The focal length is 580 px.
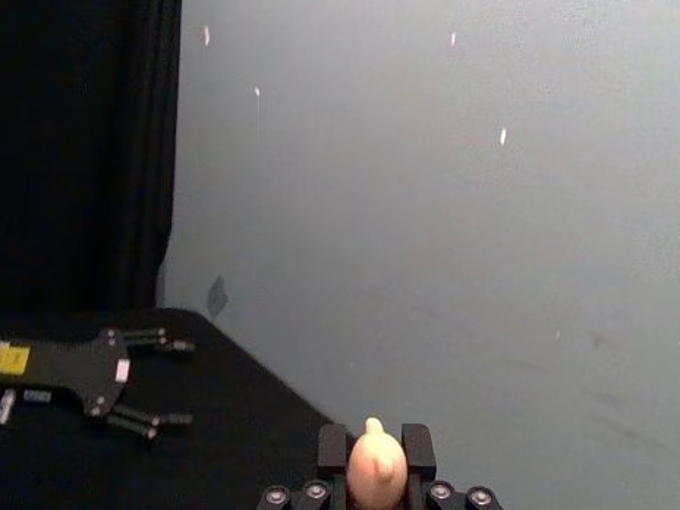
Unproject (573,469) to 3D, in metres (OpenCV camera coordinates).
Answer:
(0.187, 0.172, 0.455)

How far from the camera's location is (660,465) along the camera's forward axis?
40.3cm

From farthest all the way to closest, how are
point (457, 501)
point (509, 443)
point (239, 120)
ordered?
point (239, 120), point (509, 443), point (457, 501)

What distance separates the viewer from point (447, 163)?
0.55 meters

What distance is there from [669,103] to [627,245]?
10.3cm

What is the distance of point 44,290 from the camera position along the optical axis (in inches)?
40.27

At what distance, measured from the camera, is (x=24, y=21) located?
0.90 meters

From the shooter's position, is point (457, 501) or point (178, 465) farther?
point (178, 465)

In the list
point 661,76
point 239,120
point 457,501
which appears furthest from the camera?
point 239,120

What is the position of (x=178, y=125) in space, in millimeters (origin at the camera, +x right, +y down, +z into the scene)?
(-290, -232, 1037)

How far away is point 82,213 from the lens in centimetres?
102.7

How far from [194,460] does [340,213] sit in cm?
31.3

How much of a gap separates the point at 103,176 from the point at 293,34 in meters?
0.48

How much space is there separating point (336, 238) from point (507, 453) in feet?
1.02

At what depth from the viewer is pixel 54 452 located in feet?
1.79

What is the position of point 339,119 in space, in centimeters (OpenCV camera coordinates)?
(-0.1, -15.9, 68.1)

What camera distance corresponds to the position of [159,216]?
105.5 centimetres

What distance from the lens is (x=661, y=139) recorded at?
0.40 m

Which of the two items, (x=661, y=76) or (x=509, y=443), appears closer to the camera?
(x=661, y=76)

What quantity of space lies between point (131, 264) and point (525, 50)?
810mm

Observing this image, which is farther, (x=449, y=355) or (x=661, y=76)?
(x=449, y=355)

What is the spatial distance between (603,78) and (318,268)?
394 millimetres

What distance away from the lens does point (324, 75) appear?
702 millimetres
